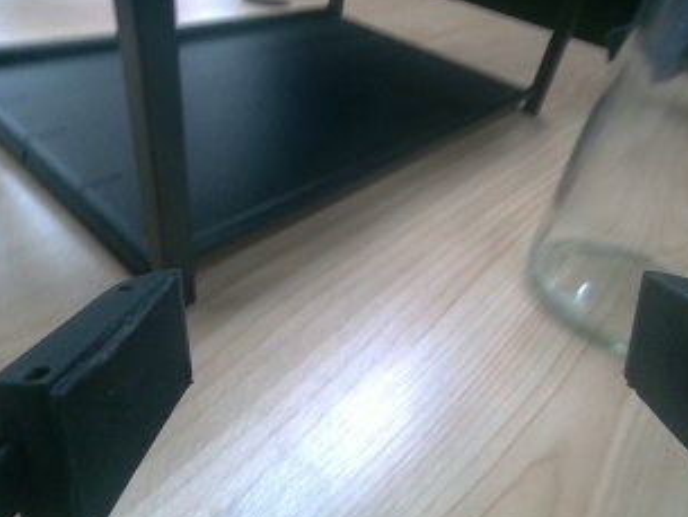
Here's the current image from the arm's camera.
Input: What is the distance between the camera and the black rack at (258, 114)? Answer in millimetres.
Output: 263 mm.
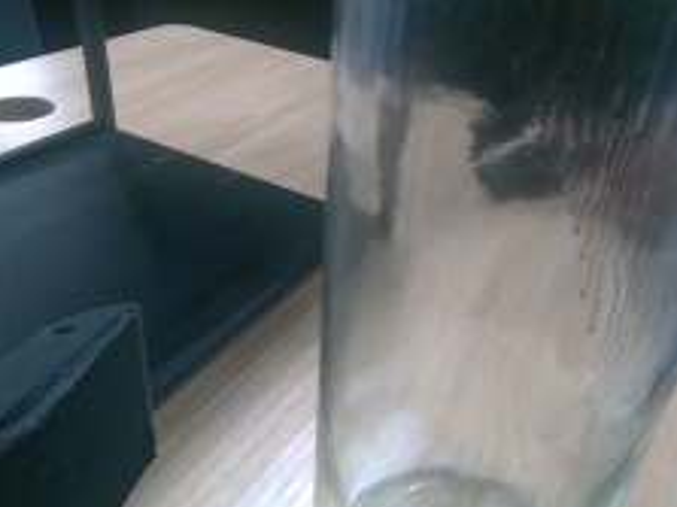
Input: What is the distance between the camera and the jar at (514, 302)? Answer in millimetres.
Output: 102 mm.
